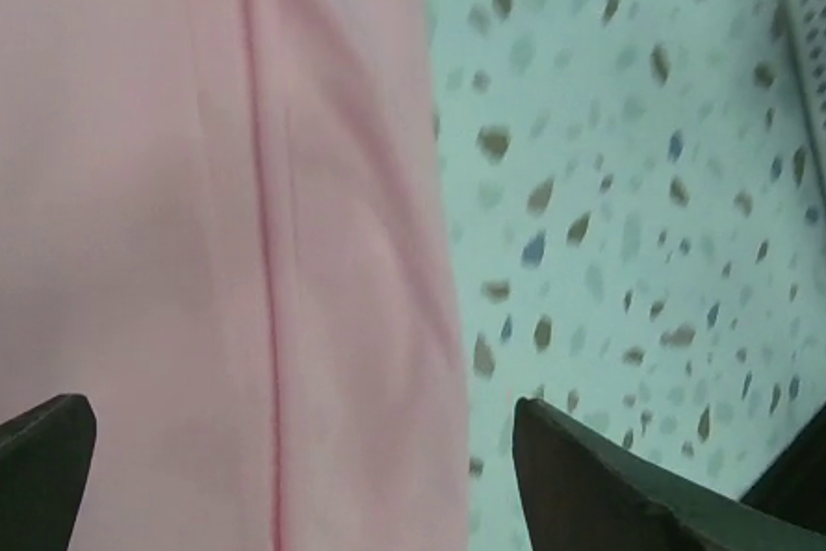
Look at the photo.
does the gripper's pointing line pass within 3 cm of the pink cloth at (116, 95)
No.
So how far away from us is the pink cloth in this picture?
25.1 cm.
